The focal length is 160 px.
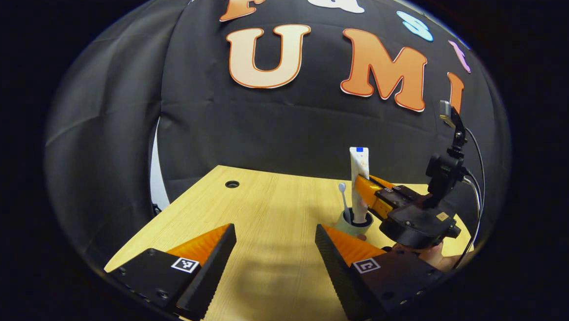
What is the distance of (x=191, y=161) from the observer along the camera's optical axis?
2.035ft

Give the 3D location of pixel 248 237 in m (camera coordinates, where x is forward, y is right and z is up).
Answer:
(0.329, -0.084, -0.211)

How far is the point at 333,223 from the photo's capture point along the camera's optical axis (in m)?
0.406

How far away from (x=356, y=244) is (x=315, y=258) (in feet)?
0.806

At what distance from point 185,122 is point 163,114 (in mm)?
121

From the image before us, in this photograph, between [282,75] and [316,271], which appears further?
[282,75]

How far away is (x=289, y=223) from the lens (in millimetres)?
396

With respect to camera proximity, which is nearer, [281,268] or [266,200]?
[281,268]

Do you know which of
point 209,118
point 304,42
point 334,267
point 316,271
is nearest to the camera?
point 334,267

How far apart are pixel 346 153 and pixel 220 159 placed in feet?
1.756

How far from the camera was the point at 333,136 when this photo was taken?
571 mm

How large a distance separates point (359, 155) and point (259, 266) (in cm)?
31.5

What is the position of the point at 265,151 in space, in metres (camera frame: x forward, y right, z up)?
(0.631, -0.078, 0.041)

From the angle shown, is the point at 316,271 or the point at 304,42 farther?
the point at 304,42

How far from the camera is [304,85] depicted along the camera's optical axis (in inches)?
19.26

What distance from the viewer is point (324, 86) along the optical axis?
0.483 metres

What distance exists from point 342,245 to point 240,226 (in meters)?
0.320

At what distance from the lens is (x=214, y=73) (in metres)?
0.489

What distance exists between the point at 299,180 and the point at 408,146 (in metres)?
0.530

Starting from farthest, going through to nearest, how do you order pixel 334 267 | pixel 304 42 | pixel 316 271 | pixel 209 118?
pixel 209 118, pixel 304 42, pixel 316 271, pixel 334 267

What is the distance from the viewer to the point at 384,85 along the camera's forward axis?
0.434 m

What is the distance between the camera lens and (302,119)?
0.553 meters

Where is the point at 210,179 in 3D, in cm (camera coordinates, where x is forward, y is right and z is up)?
(56.0, -28.9, -8.6)
